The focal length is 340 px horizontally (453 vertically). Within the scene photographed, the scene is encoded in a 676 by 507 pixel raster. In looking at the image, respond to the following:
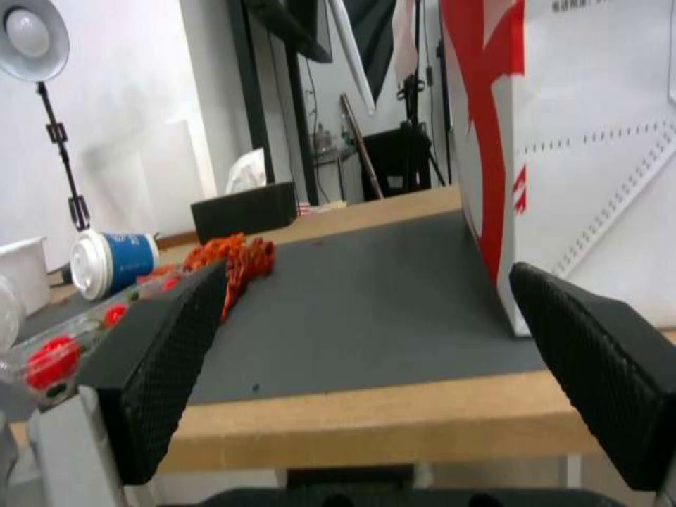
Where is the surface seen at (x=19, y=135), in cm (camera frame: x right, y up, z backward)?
(-96.3, 26.2, -100.5)

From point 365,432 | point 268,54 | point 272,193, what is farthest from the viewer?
point 268,54

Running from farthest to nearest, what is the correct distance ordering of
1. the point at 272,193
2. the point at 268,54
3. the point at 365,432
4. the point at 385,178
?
the point at 385,178 > the point at 268,54 > the point at 272,193 > the point at 365,432

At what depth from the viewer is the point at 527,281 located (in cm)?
10.6

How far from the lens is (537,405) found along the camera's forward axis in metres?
0.195

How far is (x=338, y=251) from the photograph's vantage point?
523 mm

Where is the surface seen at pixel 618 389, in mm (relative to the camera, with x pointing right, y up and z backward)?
(61, -22, -74)

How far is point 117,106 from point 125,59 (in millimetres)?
100

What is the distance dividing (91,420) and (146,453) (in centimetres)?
1.4

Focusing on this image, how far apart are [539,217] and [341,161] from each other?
1.959 metres

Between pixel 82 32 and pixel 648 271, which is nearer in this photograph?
pixel 648 271

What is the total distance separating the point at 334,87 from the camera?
9.089ft

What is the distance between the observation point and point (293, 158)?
1.378 meters

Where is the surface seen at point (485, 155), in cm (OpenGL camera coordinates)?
(11.7, 5.9, -27.6)

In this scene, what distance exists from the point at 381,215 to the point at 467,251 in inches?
10.83

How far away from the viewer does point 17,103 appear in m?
0.983

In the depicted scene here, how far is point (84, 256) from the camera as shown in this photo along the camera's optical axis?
56.9 centimetres

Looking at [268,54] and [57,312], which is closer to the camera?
[57,312]

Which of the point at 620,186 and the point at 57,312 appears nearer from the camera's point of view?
the point at 620,186

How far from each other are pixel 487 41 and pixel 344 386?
0.211 m

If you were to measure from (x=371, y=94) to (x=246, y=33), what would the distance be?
55.1 centimetres

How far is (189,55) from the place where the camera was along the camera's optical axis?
89.0 centimetres

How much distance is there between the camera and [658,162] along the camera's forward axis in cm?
20.9
